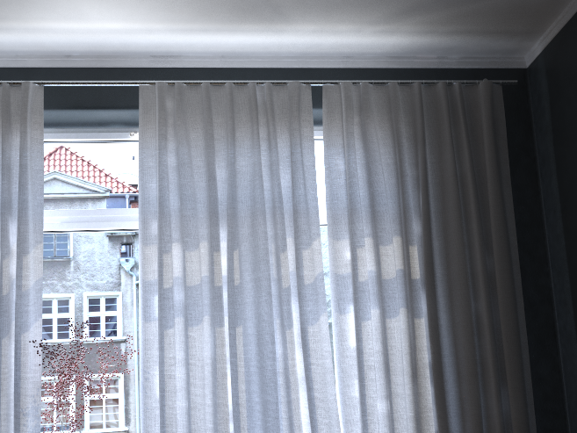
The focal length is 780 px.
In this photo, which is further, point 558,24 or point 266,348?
point 558,24

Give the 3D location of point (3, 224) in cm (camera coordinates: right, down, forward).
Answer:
(-128, 4, 354)

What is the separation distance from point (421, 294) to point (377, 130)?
2.78ft

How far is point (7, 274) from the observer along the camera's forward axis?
3.49 m

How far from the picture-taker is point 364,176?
12.5ft

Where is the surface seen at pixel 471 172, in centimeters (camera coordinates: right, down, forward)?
(90, -21, 382)

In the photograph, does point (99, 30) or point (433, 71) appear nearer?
point (99, 30)

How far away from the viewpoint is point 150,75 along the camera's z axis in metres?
4.04

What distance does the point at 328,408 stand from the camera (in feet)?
11.4

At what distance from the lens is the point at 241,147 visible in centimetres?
380

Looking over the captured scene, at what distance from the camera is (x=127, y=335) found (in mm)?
3585

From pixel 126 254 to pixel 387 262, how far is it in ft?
4.38

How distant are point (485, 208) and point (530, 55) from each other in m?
0.94

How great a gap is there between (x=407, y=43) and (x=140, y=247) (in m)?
1.70

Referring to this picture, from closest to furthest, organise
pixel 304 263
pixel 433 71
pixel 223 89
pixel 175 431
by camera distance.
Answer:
1. pixel 175 431
2. pixel 304 263
3. pixel 223 89
4. pixel 433 71

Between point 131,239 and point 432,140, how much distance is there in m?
1.61

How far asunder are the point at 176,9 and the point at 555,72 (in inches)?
73.8

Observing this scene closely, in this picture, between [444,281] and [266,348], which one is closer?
[266,348]

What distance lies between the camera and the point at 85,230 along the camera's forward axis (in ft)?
13.2

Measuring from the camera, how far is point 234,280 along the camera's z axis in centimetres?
358

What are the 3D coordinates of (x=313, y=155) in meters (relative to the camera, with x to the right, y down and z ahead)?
(0.13, -0.30, 3.84)

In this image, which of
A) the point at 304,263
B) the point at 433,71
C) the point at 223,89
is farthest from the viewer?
the point at 433,71

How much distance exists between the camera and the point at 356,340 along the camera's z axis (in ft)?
11.7
